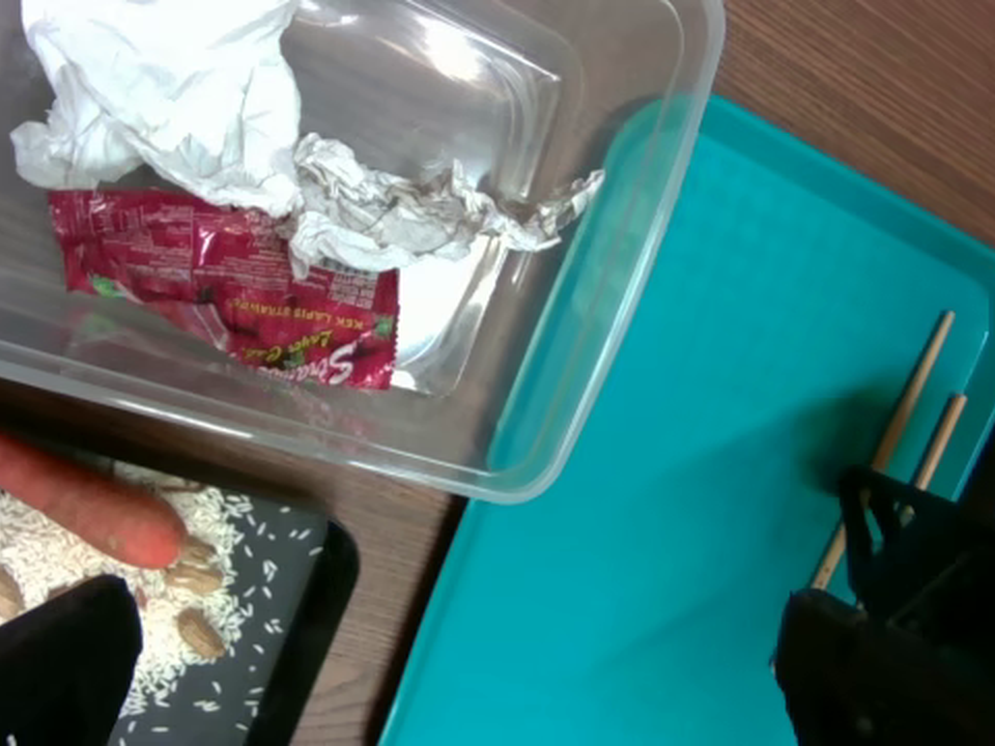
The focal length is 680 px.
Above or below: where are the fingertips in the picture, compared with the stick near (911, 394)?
below
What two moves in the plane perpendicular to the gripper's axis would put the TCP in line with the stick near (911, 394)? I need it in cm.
27.0 cm right, then 11.4 cm down
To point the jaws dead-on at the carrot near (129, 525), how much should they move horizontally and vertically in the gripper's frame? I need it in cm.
13.3 cm left, then 10.1 cm down
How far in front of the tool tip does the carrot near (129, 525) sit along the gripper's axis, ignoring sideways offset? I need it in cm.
14.4 cm
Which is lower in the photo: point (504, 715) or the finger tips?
point (504, 715)
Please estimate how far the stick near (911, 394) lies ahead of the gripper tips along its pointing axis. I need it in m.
0.284 m
